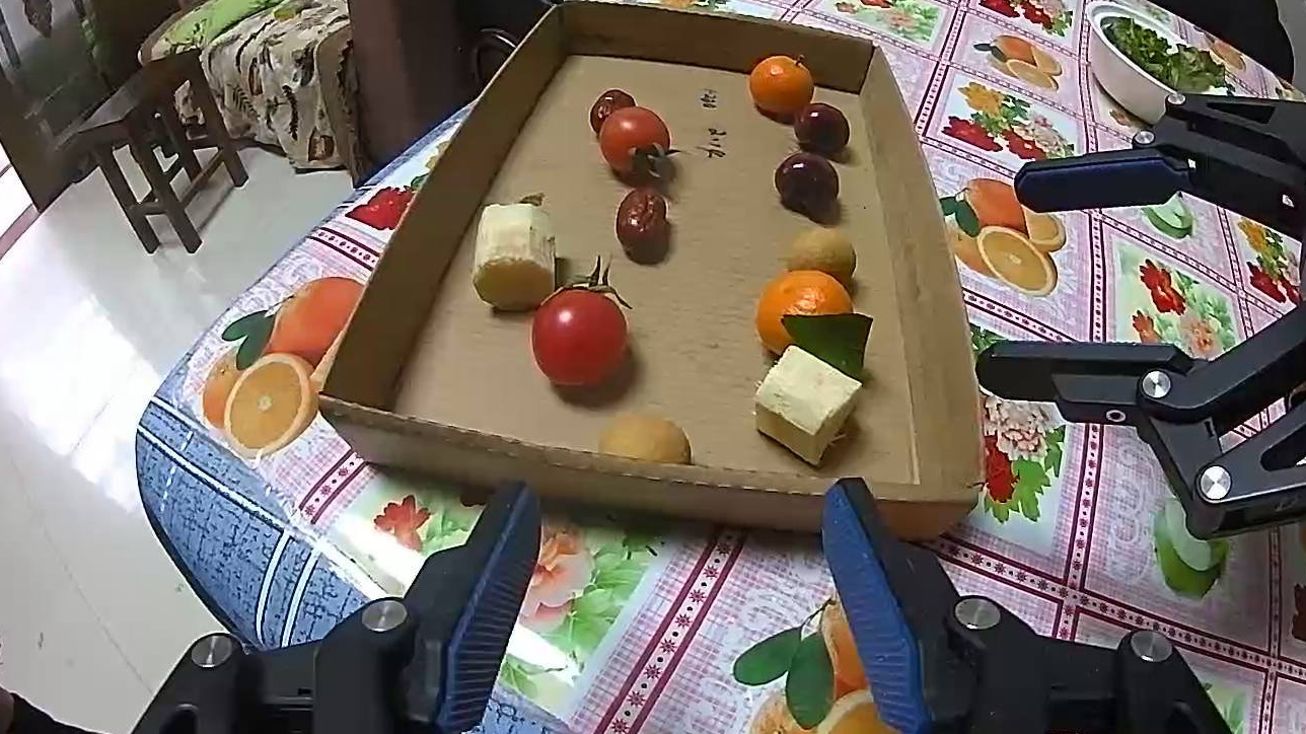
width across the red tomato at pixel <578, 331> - 0.031 meters.
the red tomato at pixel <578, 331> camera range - 0.199 meters.
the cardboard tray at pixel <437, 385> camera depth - 0.214 meters.
